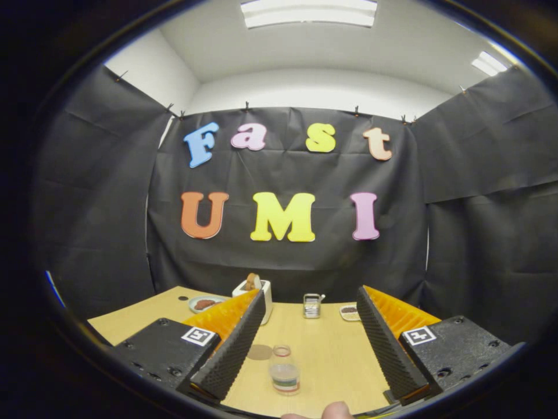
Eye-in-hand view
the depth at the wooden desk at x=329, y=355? Somewhere near 39.5 centimetres.
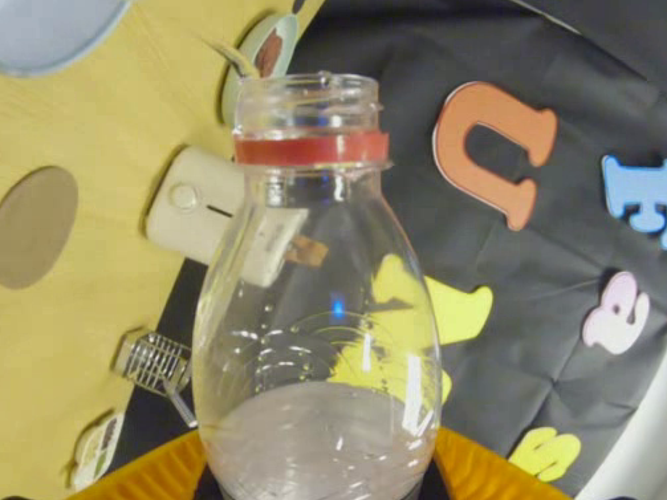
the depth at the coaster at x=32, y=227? Somewhere near 31.5 centimetres.
